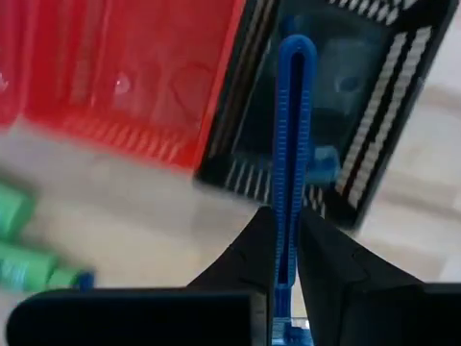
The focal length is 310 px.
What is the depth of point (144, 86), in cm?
23.4
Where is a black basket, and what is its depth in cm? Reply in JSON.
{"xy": [375, 37], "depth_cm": 22.1}
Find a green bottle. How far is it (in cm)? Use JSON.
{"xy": [23, 268], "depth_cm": 24.6}
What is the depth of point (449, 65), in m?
0.23
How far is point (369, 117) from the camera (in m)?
0.22
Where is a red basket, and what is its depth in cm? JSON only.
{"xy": [127, 57], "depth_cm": 22.9}
